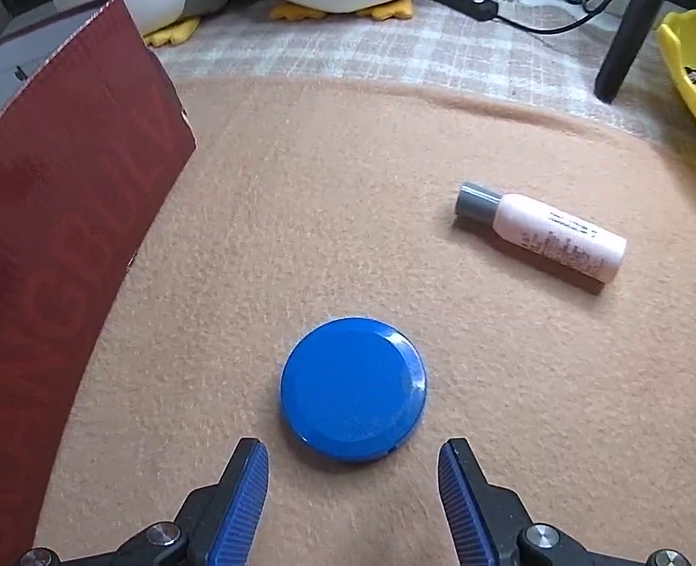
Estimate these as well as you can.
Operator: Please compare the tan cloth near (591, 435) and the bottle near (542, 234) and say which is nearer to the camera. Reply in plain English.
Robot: I'd say the tan cloth.
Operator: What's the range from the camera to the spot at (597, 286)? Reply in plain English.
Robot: It's about 0.165 m away.
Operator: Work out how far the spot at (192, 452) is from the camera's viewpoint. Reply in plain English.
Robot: About 0.152 m.
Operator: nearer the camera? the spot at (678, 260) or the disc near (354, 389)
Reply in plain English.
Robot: Pretty sure it's the disc near (354, 389).
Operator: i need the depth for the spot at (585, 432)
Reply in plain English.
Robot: That's 0.139 m.
